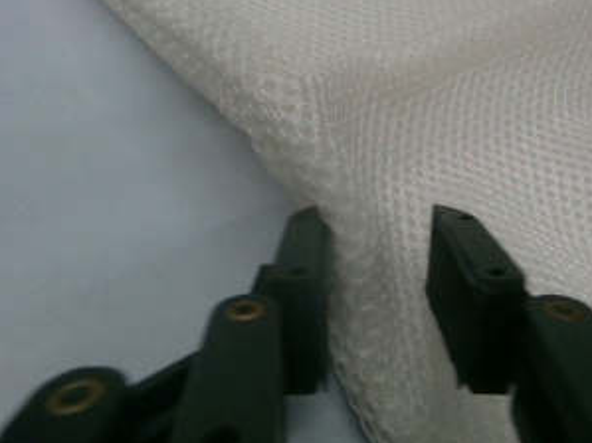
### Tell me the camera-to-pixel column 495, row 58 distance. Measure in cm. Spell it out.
fifteen centimetres

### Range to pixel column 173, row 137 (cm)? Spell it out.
thirteen centimetres

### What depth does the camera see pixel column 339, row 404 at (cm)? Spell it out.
nine centimetres

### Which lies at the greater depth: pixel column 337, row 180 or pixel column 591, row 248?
pixel column 591, row 248

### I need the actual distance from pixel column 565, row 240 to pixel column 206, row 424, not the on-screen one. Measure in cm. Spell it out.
twelve centimetres

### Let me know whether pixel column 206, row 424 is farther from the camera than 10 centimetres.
no

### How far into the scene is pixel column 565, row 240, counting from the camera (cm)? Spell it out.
twelve centimetres

